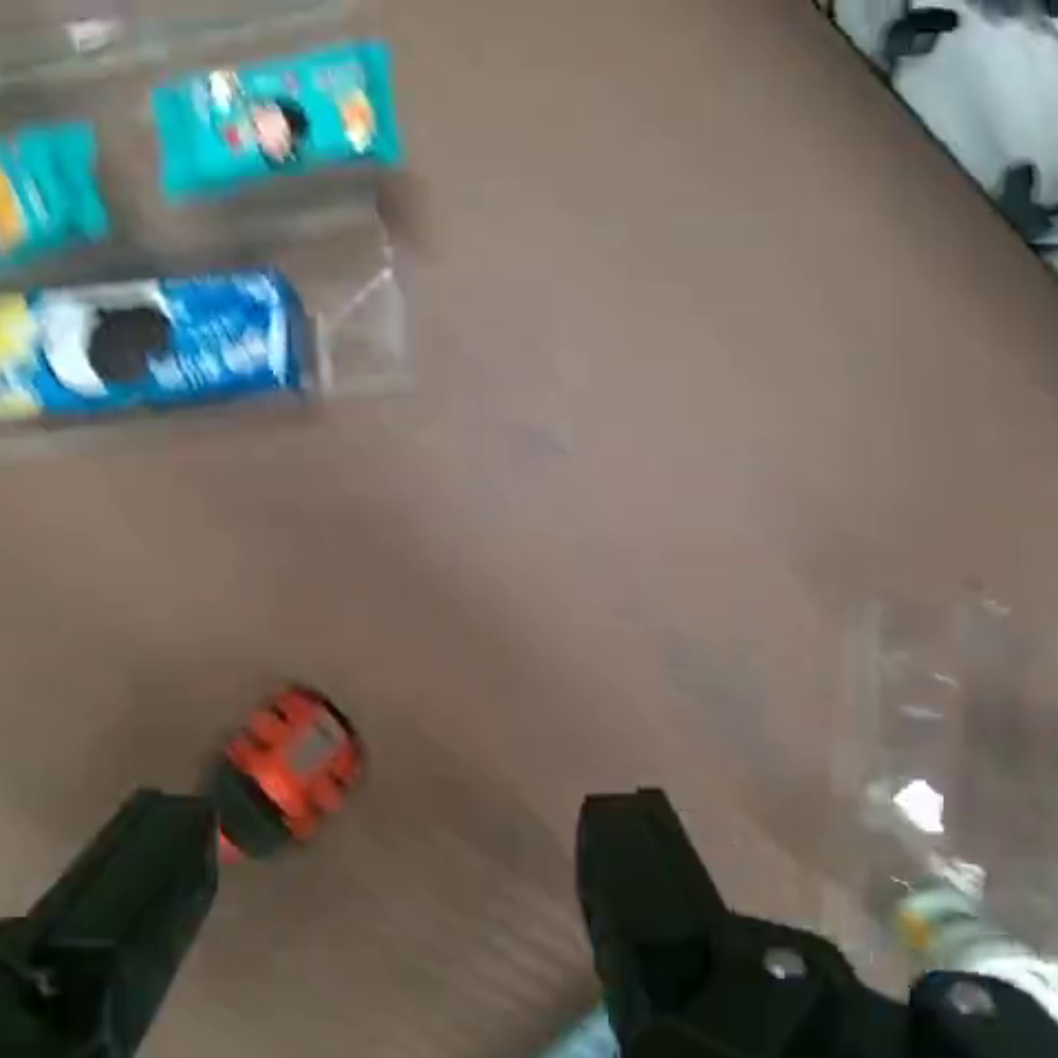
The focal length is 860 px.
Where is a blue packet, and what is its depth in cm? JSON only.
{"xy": [305, 111], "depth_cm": 41.3}
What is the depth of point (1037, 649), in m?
0.543
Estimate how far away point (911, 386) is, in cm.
53.2
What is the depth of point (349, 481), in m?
0.555
